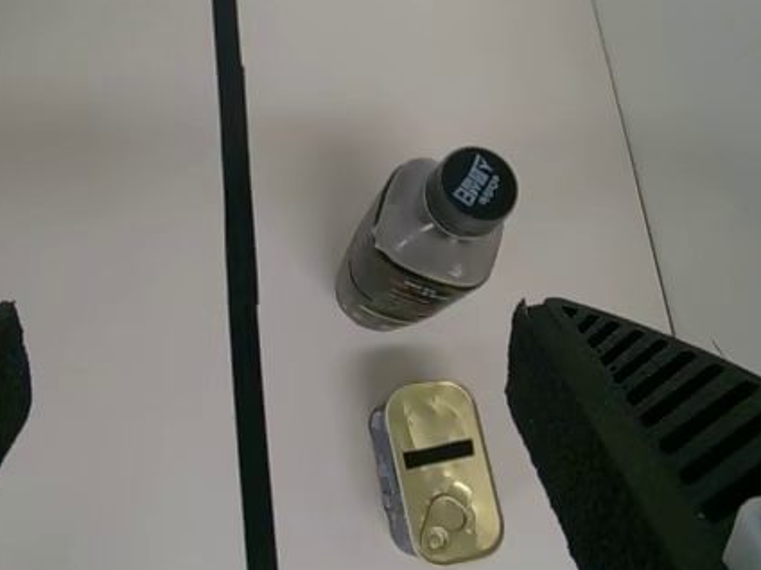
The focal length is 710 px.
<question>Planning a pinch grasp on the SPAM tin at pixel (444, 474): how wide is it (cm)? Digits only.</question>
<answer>6.5</answer>
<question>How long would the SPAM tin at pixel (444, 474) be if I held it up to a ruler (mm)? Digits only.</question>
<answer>100</answer>
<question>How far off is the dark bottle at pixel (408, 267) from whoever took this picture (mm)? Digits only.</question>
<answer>356</answer>
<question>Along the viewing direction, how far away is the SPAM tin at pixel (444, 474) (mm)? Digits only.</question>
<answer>400</answer>
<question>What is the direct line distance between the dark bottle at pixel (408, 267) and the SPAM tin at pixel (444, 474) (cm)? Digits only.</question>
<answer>12.8</answer>
